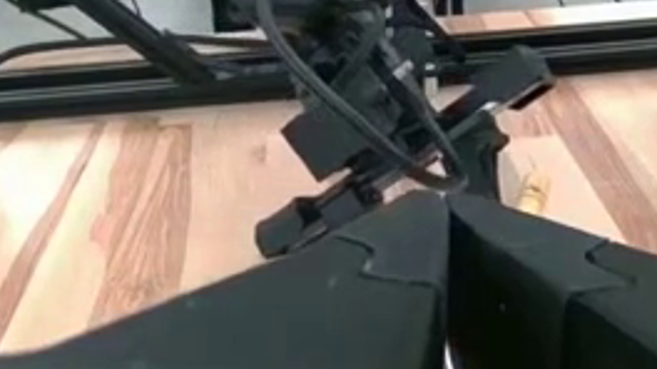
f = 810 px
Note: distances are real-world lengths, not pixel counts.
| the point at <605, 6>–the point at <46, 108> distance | 0.536 m. |
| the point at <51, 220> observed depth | 0.549 m. |
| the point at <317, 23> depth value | 0.383 m. |
